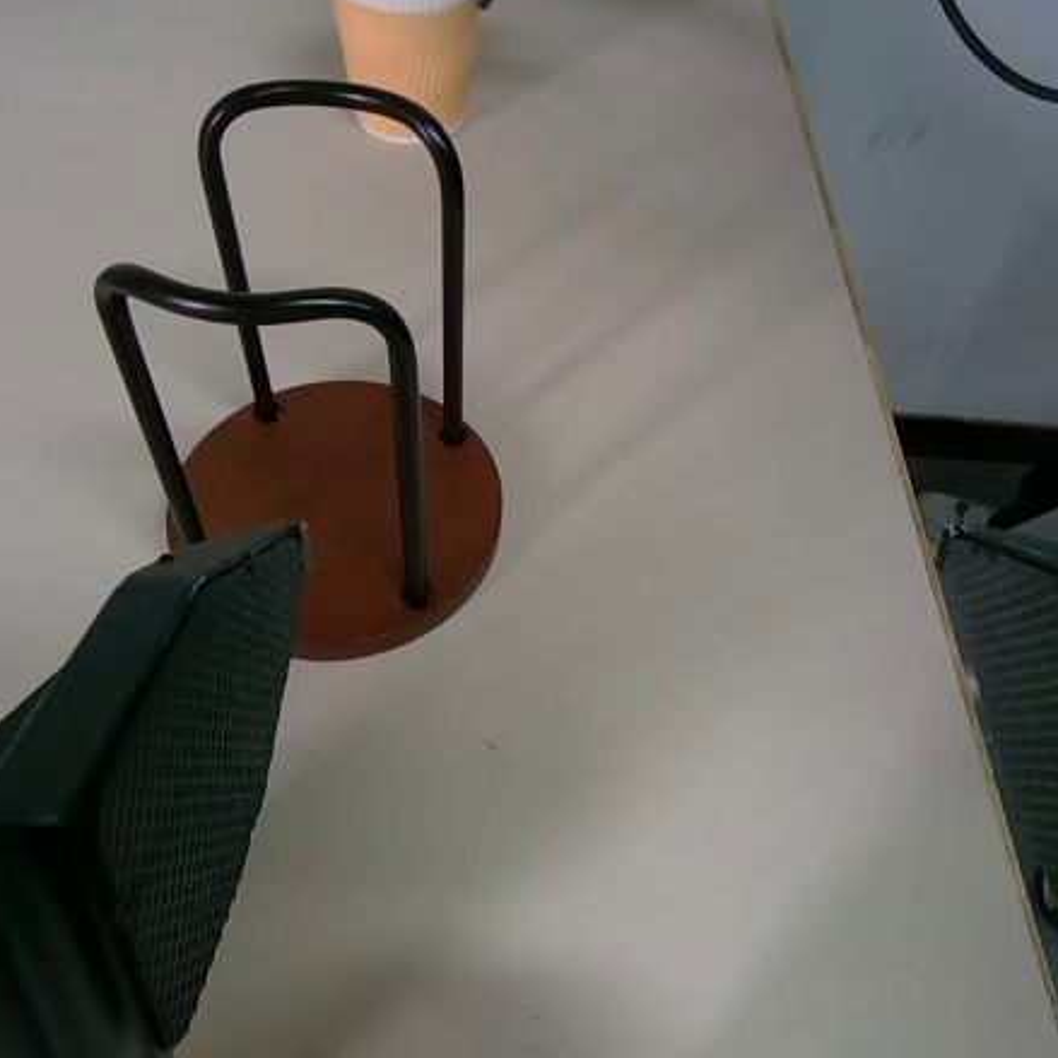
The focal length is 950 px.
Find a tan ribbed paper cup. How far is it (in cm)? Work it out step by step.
Location: (406, 15)
Endpoints: (336, 15), (475, 15)
Size in pixels = 475 − 336 = 139 px
Real size ≈ 6.1 cm
Depth = focal length × real size ÷ size in pixels = 950 × 6.1 ÷ 139 = 41.7 cm
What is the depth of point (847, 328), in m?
0.37
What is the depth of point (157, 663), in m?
0.07
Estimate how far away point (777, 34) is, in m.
0.52
